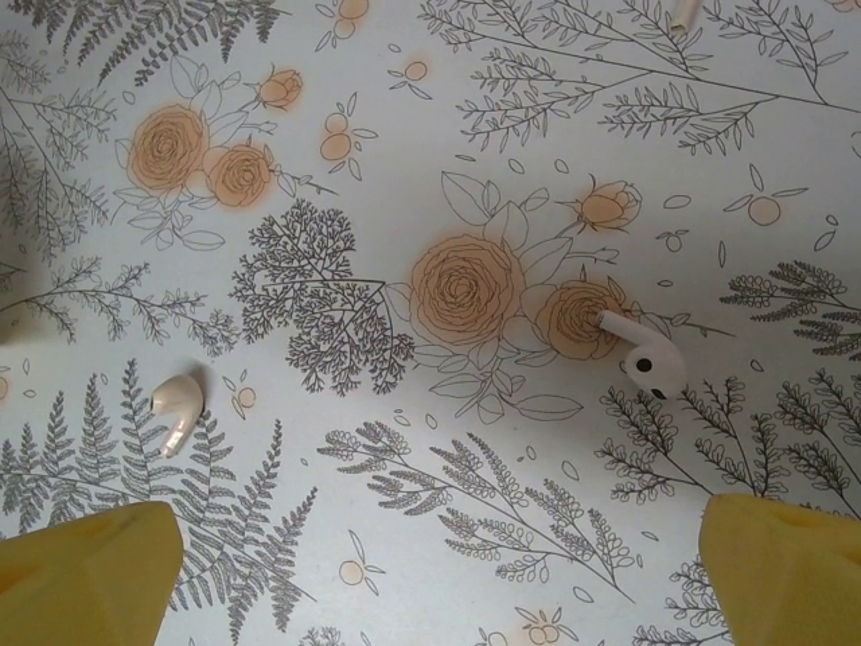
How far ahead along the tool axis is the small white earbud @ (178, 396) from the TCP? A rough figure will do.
9 cm

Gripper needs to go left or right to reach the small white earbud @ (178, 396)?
left

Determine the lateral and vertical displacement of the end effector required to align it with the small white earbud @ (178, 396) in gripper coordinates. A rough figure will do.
9 cm left, 3 cm down

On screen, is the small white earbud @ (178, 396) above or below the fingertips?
above

